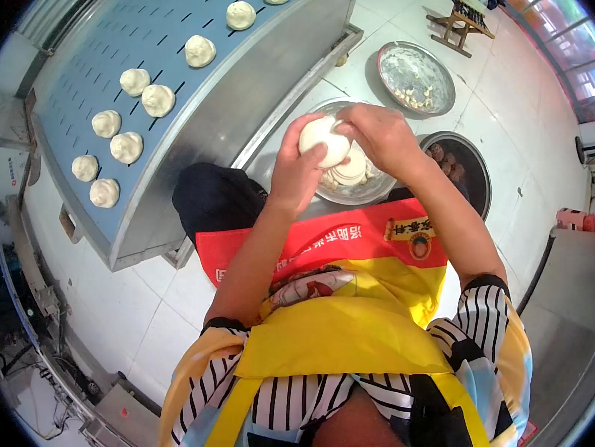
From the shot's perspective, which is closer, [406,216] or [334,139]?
[334,139]

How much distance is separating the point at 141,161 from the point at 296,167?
0.37m

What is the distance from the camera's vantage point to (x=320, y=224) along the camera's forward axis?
0.55 m

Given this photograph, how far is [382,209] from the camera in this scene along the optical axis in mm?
503

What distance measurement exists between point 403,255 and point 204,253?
41.1 cm

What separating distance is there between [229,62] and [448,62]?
4.055 ft

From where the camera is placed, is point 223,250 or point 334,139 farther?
point 223,250

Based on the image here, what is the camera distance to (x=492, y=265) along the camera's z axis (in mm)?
238

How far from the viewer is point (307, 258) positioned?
47.7 centimetres

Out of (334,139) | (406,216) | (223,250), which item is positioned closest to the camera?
(334,139)

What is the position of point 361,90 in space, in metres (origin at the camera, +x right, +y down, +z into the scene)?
(0.262, -0.554, 0.806)

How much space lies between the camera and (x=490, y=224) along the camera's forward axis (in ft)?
2.91

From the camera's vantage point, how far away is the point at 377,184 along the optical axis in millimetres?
804

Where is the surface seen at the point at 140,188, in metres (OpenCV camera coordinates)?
(-0.294, -0.064, 0.348)

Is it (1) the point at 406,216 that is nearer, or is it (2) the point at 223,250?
(2) the point at 223,250

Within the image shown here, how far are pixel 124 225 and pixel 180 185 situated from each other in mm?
144

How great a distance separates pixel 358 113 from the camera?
214mm

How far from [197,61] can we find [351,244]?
523mm

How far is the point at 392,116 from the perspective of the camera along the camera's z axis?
21.6 cm

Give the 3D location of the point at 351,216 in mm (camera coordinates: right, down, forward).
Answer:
(127, -16, 523)

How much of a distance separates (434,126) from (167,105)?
101.5cm

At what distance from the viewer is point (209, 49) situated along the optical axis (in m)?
0.33

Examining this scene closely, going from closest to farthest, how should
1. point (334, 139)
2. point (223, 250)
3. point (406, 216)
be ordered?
point (334, 139)
point (223, 250)
point (406, 216)
